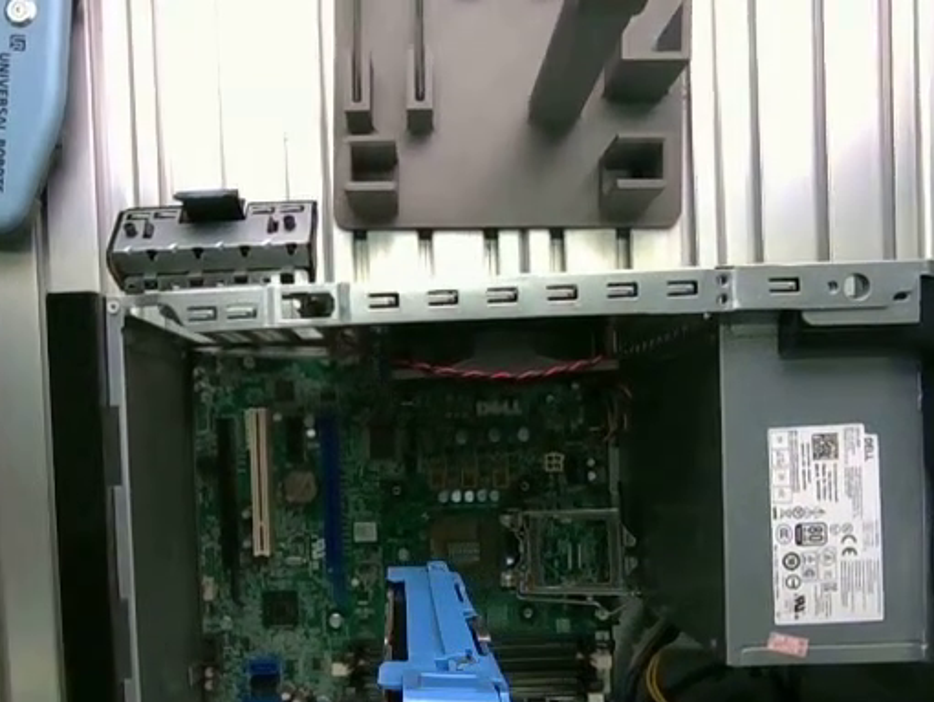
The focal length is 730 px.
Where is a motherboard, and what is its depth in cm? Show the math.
Pixel: (345, 468)
Edges: (200, 555), (624, 541)
Size in the image = sqrt((624 - 200)^2 + (555 - 541)^2) = 424 px
Actual size: about 24.7 cm
Distance from the camera = focal length * actual size / size in the image = 730 * 24.7 / 424 = 42.5 cm
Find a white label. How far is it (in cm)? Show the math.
Pixel: (825, 468)
Edges: (822, 428), (830, 622)
Size in the image = sqrt((830 - 822)^2 + (622 - 428)^2) = 194 px
Actual size: about 7.6 cm
Distance from the camera = focal length * actual size / size in the image = 730 * 7.6 / 194 = 28.6 cm
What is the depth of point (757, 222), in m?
0.436
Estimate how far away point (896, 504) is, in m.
0.279
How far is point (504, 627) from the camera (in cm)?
42.9
